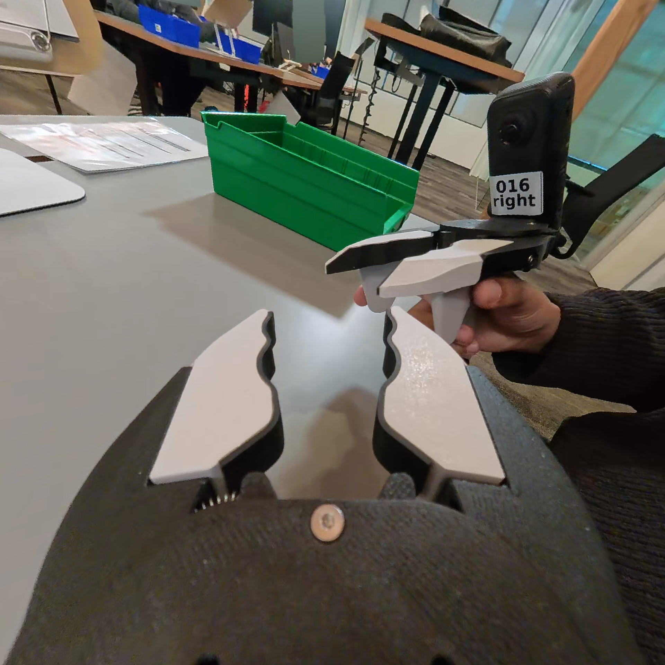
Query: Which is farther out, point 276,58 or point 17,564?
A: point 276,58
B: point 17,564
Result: A
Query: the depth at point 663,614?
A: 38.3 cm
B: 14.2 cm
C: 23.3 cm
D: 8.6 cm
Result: B
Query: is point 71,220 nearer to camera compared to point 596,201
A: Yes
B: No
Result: A
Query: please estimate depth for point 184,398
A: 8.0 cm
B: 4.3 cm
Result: A
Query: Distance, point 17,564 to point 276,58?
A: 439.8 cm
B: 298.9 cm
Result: A
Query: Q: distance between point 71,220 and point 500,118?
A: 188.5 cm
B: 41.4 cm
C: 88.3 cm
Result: B
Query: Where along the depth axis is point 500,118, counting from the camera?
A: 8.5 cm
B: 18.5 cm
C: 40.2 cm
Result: B
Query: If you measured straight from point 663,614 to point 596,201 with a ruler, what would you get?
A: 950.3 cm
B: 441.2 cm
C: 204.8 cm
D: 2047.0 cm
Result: C
